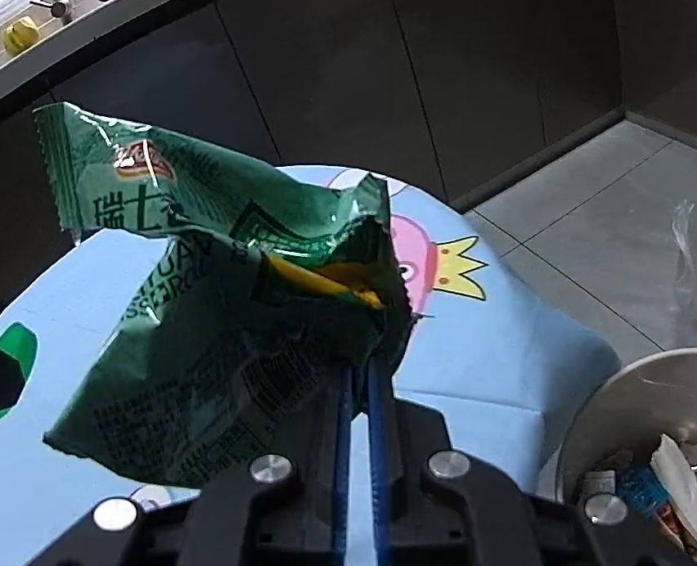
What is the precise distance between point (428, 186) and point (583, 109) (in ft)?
1.79

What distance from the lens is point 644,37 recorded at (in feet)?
3.53

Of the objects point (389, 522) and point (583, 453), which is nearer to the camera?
point (389, 522)

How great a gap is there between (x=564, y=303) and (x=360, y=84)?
61.4cm

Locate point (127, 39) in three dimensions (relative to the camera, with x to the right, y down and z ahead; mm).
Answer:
(-394, -419, 748)

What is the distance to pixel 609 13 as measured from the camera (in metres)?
1.11

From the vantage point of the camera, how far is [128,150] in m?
0.10

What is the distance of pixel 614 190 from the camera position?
1145 mm

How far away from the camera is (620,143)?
127.0 centimetres

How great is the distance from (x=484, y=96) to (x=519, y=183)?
0.954ft

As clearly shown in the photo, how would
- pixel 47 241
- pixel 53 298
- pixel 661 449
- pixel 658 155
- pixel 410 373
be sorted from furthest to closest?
pixel 658 155 > pixel 47 241 > pixel 53 298 > pixel 661 449 > pixel 410 373

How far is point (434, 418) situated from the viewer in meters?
0.10

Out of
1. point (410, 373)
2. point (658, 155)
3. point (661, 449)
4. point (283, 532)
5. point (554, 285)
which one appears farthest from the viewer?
point (658, 155)

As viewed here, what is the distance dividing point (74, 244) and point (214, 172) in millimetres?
944

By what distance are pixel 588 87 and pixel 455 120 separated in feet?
1.56

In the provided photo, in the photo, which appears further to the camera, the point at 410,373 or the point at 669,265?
the point at 669,265

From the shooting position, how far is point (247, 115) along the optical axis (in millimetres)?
913

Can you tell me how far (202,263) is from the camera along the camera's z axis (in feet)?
0.32

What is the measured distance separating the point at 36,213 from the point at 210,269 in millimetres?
944

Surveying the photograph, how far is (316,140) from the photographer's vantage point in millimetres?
999

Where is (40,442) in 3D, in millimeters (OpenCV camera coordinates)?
(-235, 126, 319)

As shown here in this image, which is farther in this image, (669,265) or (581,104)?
(581,104)

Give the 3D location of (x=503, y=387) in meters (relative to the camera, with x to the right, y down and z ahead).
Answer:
(0.078, 0.053, 0.242)
